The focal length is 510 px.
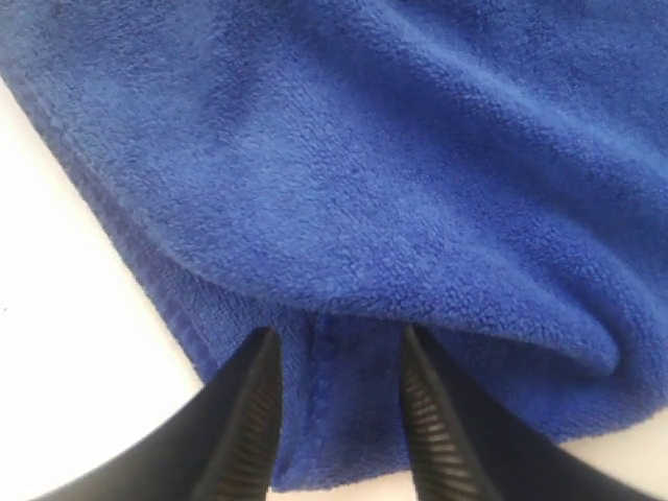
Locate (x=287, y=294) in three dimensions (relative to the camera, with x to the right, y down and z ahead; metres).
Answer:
(-0.009, 0.013, 0.103)

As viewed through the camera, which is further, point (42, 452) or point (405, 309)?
point (42, 452)

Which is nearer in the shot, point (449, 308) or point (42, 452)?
point (449, 308)

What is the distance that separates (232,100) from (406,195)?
0.154 feet

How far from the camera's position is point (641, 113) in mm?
129

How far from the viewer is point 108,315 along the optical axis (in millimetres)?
166

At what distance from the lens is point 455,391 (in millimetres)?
91

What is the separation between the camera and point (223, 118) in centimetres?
12.2

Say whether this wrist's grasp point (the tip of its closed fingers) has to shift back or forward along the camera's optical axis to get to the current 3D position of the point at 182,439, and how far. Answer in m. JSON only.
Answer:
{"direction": "back", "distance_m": 0.046}

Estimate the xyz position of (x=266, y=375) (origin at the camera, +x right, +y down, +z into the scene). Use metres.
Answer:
(-0.013, 0.030, 0.104)

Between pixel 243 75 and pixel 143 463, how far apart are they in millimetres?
86

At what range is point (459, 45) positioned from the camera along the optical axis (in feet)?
0.40

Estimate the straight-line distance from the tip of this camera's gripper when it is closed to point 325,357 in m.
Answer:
0.005

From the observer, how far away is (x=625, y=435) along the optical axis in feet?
0.53

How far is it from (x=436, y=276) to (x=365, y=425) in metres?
0.04

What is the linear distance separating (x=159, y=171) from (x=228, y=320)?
4.0 centimetres

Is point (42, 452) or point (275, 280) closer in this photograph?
point (275, 280)

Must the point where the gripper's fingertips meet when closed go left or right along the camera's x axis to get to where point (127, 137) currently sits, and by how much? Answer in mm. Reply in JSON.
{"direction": "left", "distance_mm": 49}

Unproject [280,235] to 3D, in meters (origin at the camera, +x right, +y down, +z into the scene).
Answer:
(-0.011, 0.002, 0.108)

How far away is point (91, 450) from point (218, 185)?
10.8 centimetres

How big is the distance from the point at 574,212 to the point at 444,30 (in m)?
0.05

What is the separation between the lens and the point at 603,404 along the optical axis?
13.3 cm

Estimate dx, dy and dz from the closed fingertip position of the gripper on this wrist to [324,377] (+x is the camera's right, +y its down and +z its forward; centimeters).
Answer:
(-0.3, 0.4, 0.3)

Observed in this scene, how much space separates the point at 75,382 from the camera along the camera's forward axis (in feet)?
0.54

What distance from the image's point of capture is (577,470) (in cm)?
6.6
